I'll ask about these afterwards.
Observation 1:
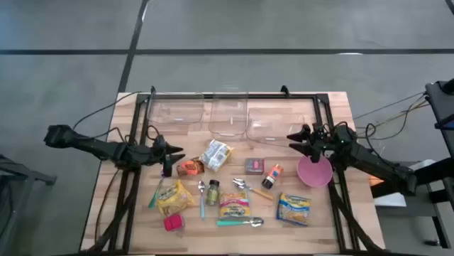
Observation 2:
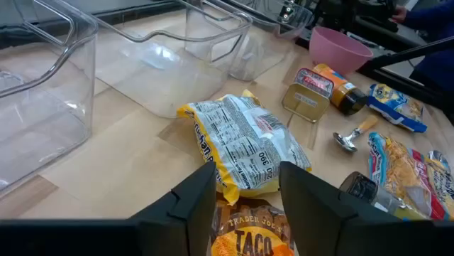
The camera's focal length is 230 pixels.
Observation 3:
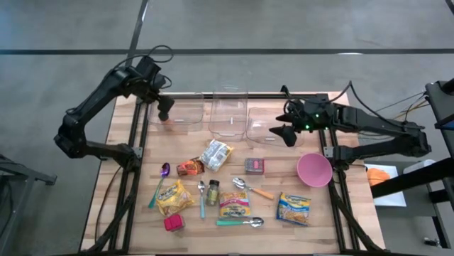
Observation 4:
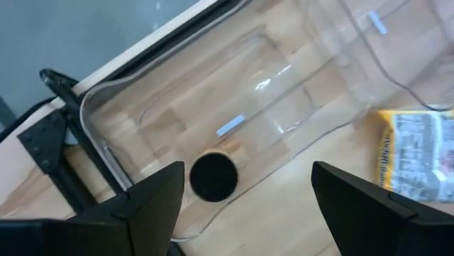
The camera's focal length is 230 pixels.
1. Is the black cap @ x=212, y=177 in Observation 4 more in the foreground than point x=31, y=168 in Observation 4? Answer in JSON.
{"result": true}
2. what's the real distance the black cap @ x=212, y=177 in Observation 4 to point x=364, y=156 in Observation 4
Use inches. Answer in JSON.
{"result_in": 9.6}
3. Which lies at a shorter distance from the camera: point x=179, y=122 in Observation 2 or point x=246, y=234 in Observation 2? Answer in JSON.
{"result": "point x=246, y=234 in Observation 2"}
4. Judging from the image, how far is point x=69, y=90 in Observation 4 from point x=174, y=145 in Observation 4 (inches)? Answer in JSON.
{"result_in": 5.9}
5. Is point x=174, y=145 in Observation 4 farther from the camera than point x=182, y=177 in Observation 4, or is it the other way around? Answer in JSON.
{"result": "point x=174, y=145 in Observation 4"}
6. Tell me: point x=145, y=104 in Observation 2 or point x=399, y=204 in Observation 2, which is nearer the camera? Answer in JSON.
{"result": "point x=399, y=204 in Observation 2"}
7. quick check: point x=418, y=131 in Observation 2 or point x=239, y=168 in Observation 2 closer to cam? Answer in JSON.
{"result": "point x=239, y=168 in Observation 2"}
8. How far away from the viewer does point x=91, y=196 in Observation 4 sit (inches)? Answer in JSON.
{"result_in": 12.1}
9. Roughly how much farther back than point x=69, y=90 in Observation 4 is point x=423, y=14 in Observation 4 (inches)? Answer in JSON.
{"result_in": 1.8}
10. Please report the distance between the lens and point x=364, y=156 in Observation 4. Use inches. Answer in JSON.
{"result_in": 13.0}
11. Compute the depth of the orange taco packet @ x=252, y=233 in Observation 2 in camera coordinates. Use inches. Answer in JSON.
{"result_in": 7.6}
